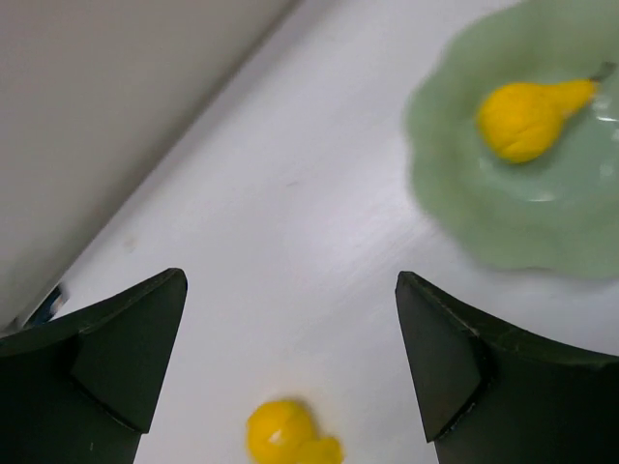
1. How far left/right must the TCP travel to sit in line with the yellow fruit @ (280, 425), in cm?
Left: 1.6 centimetres
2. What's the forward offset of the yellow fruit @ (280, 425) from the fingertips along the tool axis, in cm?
1.1 centimetres
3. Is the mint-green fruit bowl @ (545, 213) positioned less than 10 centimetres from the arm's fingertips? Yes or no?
No
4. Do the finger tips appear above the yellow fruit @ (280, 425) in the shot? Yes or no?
Yes
